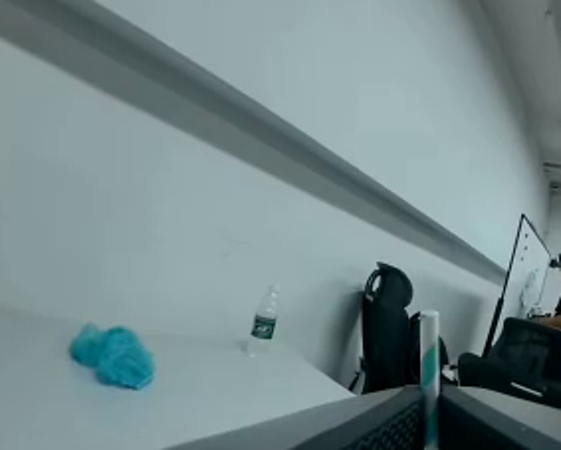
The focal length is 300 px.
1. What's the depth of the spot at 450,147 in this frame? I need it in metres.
Looks like 1.588 metres.
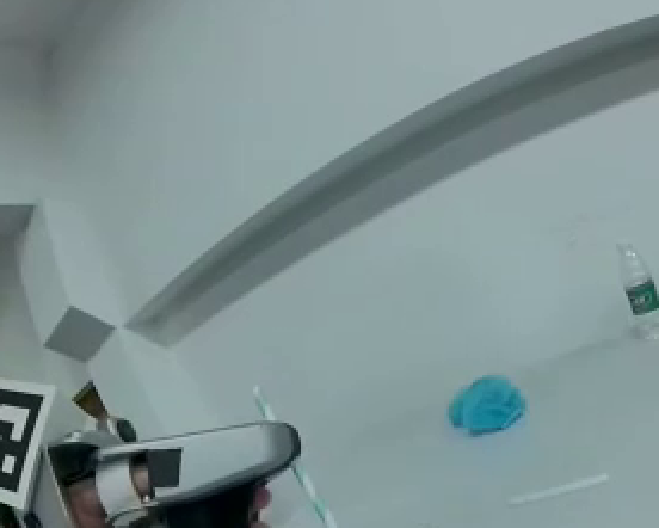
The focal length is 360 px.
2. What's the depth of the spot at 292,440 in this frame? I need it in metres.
Looks like 0.190 metres.
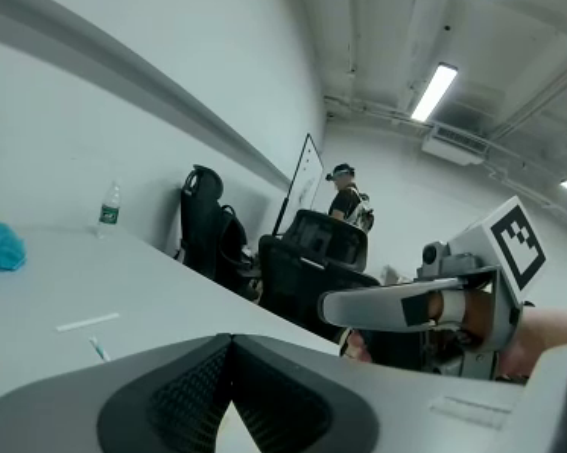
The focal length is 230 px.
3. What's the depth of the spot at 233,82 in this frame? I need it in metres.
Looks like 1.343 metres.
